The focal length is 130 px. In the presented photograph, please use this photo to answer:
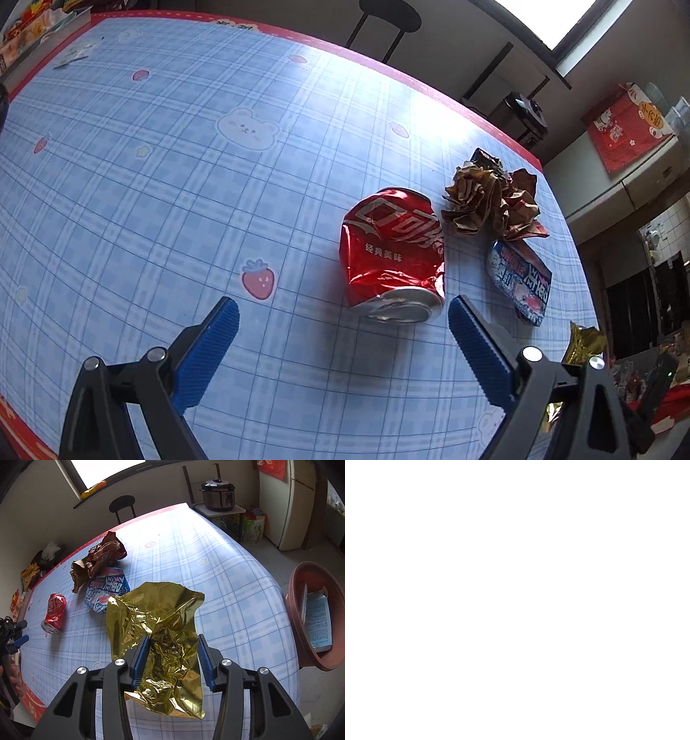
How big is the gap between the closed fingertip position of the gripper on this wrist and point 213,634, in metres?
0.055

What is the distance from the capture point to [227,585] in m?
0.166

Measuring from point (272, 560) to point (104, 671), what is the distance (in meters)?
1.494

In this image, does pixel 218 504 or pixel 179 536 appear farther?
pixel 218 504

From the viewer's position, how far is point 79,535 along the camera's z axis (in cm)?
100.6

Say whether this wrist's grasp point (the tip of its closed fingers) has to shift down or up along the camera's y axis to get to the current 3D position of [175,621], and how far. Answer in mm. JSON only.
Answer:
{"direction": "up", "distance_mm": 21}

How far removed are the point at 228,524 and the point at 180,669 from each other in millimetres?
1570

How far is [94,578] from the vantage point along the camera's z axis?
0.253 meters

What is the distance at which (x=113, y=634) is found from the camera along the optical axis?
5.41 inches

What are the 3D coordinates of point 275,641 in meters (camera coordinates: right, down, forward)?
(0.106, 0.039, 0.101)

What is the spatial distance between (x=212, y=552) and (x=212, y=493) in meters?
0.951

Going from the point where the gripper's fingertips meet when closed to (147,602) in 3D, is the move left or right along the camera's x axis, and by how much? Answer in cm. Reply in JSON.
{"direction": "left", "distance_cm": 2.6}

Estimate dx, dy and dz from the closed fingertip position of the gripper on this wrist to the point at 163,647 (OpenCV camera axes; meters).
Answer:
(-0.008, 0.002, -0.019)

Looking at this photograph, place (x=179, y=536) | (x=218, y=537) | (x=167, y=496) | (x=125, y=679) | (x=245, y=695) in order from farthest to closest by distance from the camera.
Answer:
(x=167, y=496) > (x=179, y=536) > (x=218, y=537) > (x=245, y=695) > (x=125, y=679)

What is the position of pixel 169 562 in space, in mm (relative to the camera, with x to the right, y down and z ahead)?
(-4, -77, 242)

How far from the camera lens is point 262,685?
0.049m

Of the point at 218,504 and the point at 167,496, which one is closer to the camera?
the point at 218,504

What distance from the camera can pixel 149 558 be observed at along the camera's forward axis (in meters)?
0.267

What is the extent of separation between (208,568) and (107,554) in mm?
205

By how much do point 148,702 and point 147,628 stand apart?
0.067 meters

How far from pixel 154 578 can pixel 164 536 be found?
136 mm

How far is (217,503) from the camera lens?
0.784 m

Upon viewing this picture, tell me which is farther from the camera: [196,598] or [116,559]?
[116,559]

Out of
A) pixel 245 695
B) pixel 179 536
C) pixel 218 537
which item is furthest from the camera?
pixel 179 536

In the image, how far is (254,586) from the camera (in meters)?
0.139

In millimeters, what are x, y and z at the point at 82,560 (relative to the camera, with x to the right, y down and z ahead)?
(-233, -112, 276)

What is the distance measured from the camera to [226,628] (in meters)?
0.146
